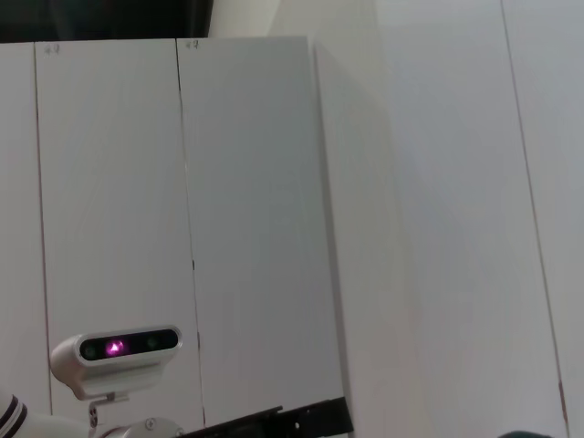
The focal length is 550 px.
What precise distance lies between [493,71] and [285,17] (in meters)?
1.096

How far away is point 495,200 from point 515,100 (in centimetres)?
13.4

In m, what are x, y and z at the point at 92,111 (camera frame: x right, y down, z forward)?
(-0.515, -0.275, 1.397)

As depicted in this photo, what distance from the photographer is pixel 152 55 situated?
142.1 cm

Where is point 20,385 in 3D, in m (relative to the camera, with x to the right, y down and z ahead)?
(-0.656, 0.389, 1.318)

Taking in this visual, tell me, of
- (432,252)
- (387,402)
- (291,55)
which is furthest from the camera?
(291,55)

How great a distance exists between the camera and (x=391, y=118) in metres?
1.033

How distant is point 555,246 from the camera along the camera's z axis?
0.648 meters

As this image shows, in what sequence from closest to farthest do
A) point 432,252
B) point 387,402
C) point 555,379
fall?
1. point 555,379
2. point 432,252
3. point 387,402

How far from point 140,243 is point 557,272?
1.011 metres

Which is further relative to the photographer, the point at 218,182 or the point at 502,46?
the point at 218,182

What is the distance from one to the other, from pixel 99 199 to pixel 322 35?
2.260 feet

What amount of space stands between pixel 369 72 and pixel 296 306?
61.0 centimetres

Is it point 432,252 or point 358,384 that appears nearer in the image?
point 432,252

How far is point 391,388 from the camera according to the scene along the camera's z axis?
3.745 ft

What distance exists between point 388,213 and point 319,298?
0.408 metres

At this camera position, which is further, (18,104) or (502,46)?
(18,104)

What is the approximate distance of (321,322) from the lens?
4.617 ft

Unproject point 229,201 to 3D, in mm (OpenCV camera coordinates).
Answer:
(-175, -51, 1414)

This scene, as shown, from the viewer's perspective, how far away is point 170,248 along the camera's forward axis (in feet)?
4.556

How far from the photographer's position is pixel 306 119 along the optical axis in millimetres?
1448

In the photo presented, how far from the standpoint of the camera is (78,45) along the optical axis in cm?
140.5

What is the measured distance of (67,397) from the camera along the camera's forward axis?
1.328 meters
